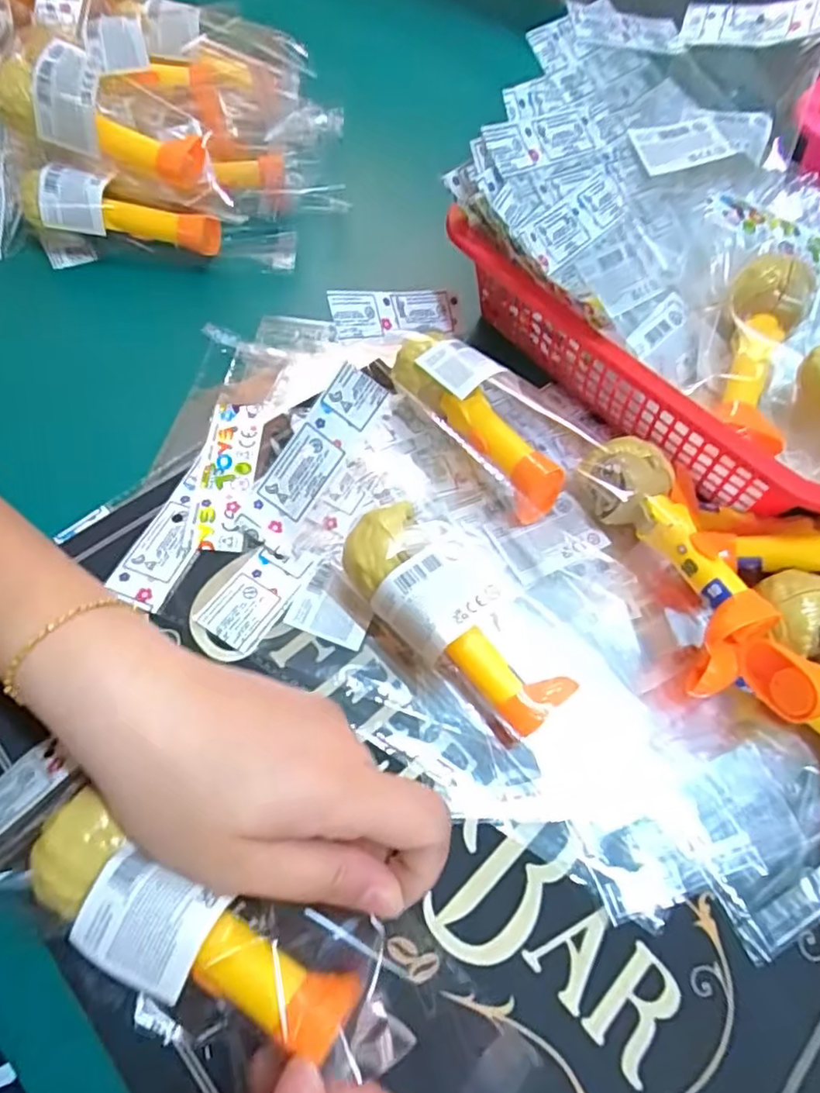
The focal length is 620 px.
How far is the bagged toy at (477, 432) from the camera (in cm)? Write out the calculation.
Opposite edges: (403, 342), (552, 507)
True size ≈ 12.1 cm
Size in pixels = sqrt((552 - 403)^2 + (507 - 342)^2) = 222 px
Distance from the camera = focal length * true size / size in pixels = 620 * 12.1 / 222 = 33.8 cm
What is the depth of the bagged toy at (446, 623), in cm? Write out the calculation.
Opposite edges: (360, 518), (551, 711)
True size ≈ 12.3 cm
Size in pixels = sqrt((551 - 360)^2 + (711 - 518)^2) = 272 px
Distance from the camera = focal length * true size / size in pixels = 620 * 12.3 / 272 = 28.0 cm
